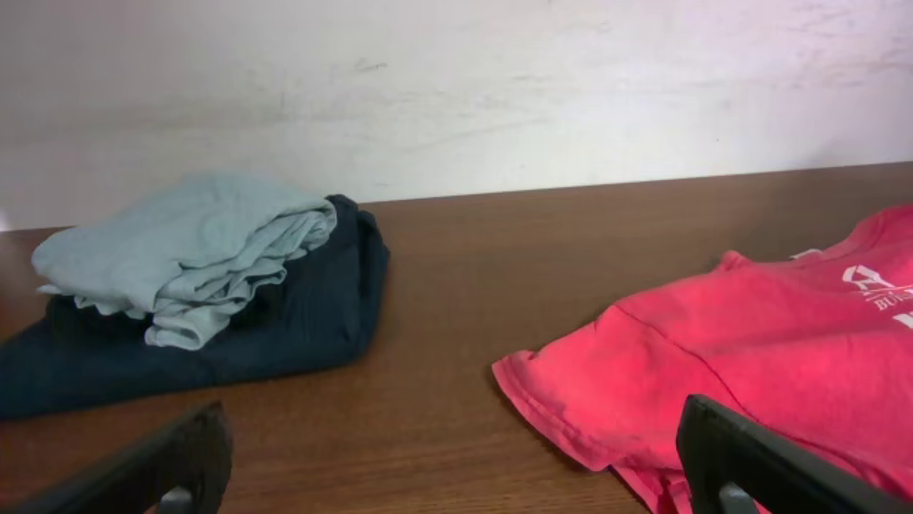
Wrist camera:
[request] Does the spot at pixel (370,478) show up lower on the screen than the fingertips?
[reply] Yes
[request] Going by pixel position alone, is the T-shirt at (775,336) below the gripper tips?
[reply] No
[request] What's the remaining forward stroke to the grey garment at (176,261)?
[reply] Approximately 8 inches
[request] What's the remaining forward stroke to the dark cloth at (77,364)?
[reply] Approximately 7 inches
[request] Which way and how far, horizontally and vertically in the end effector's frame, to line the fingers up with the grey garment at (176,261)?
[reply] Left 8 inches, then down 3 inches
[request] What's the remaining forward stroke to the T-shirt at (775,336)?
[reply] Approximately 8 inches
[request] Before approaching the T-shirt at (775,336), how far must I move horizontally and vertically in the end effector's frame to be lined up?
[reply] Right 9 inches, then down 5 inches
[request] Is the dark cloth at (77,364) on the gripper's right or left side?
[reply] Left
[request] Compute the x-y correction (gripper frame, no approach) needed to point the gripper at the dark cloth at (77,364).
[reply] Left 10 inches, then down 5 inches
